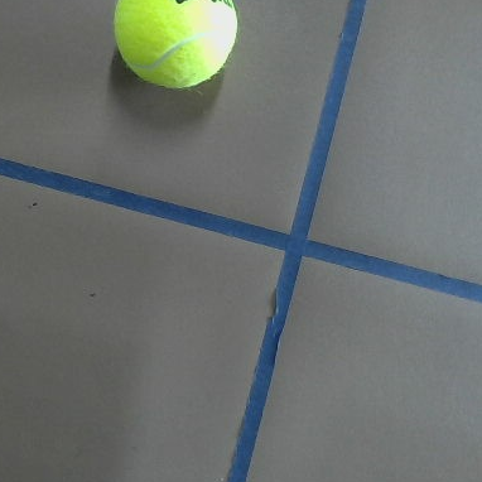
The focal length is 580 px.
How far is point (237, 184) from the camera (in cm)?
35.2
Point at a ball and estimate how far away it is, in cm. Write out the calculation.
Position in the image: (177, 14)
Edge pixels: (114, 23), (236, 23)
Size in the image = 236 - 114 = 122 px
True size ~ 6.5 cm
Distance = focal length * true size / size in the image = 580 * 6.5 / 122 = 30.9 cm
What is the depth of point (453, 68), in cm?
35.5
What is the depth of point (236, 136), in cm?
35.5
